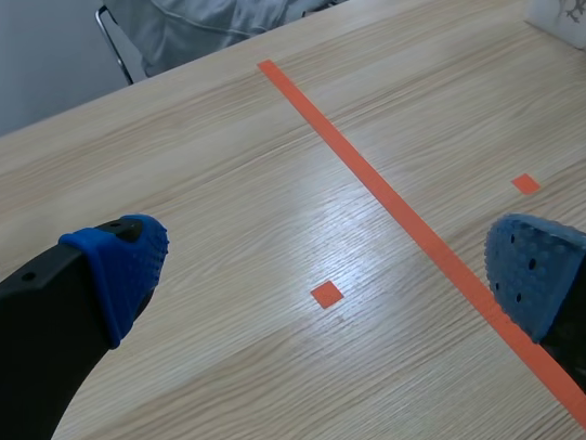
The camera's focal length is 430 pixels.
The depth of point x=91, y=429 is 307 millimeters.
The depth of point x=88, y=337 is 85 millimeters.
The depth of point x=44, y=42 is 900 millimeters.
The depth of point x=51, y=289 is 74 millimeters.
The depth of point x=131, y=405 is 314 millimeters.
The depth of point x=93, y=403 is 317 millimeters.
